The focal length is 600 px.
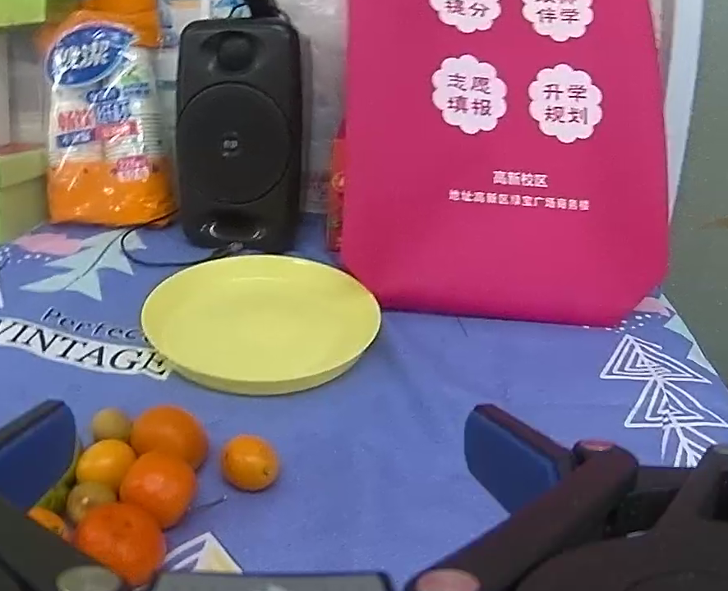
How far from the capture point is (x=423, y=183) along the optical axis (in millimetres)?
512

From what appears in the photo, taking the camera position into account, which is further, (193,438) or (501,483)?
(193,438)

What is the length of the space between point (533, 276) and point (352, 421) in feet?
0.72

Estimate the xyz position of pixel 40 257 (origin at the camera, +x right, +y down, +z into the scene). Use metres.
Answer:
(-0.333, -0.037, 0.570)

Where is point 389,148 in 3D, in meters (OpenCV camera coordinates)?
(0.023, -0.124, 0.507)

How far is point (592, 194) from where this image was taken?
0.52 meters

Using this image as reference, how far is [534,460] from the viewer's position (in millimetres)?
102

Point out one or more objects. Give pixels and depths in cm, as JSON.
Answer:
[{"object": "oranges", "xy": [158, 485], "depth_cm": 28.0}, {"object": "plate", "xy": [262, 334], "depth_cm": 47.9}]

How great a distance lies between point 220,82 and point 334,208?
0.554 ft

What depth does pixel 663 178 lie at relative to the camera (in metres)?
0.51

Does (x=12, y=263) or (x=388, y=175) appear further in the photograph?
(x=12, y=263)

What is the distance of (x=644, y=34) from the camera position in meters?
0.51

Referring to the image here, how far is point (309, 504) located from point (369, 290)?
225mm

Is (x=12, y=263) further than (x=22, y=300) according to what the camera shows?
Yes

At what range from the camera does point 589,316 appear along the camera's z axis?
520mm

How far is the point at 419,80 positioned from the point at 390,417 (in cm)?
29.2

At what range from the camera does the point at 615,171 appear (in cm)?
51.5

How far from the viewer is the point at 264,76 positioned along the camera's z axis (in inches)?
21.63
